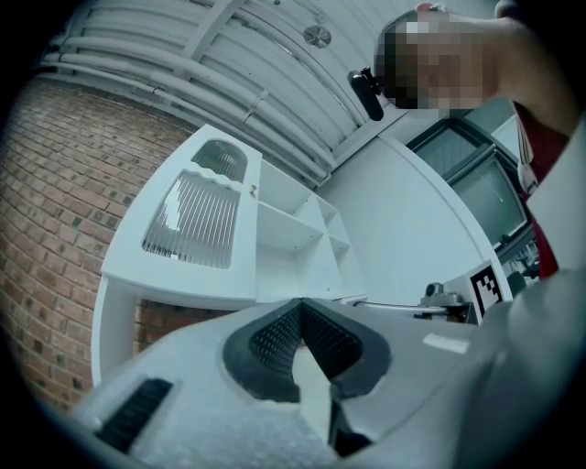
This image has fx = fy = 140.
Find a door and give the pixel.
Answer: [196, 219]
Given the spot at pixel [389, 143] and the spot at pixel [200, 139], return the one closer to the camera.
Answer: The spot at pixel [200, 139].
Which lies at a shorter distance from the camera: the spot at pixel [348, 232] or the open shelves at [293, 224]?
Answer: The open shelves at [293, 224].
